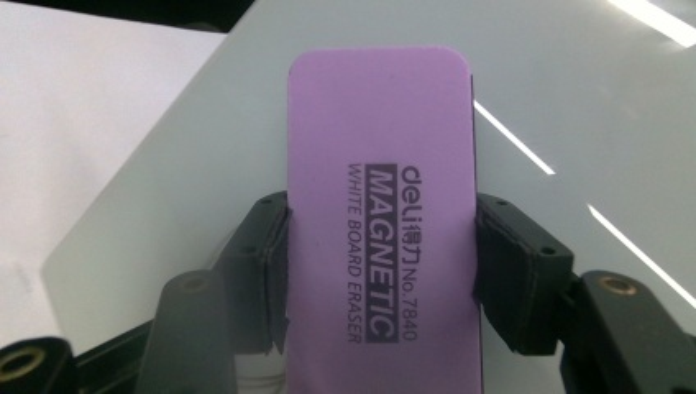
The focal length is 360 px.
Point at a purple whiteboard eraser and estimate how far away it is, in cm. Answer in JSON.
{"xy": [383, 307], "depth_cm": 8.0}
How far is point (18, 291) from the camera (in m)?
0.204
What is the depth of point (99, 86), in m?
0.330
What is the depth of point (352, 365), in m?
0.081
